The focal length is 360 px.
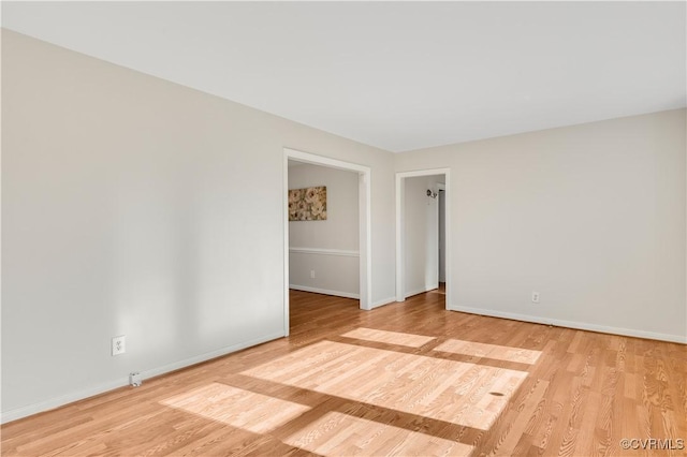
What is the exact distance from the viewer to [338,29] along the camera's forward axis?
2.17 metres

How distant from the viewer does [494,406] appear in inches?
93.1

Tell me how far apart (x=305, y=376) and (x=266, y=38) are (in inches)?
96.9

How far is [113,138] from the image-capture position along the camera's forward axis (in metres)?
2.61

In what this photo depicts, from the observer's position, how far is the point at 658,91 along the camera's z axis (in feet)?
10.4

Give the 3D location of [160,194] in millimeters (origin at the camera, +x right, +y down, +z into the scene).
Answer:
(-1460, -270, 2867)

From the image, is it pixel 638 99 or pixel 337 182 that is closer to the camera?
pixel 638 99

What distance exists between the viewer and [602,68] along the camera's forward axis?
106 inches

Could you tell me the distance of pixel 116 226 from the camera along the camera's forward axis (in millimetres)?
2615

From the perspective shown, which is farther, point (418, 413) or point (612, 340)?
point (612, 340)

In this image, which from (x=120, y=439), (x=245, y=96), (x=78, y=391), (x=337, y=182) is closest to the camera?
(x=120, y=439)

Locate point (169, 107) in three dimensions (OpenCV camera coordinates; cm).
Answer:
(-142, -98, 293)

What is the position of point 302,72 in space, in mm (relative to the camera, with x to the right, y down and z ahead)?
(-318, -1204, 2770)

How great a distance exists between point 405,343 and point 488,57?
8.74 feet

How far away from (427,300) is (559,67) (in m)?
3.87

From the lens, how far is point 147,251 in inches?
110

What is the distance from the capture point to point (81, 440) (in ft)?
6.53

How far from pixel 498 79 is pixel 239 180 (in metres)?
2.44

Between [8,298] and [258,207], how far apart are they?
1.98 meters

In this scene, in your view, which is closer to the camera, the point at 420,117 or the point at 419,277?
the point at 420,117

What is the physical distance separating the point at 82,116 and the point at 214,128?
1.01 metres

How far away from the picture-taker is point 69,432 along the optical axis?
6.76 feet

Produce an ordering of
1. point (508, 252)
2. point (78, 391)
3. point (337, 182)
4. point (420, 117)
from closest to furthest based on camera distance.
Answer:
point (78, 391) → point (420, 117) → point (508, 252) → point (337, 182)
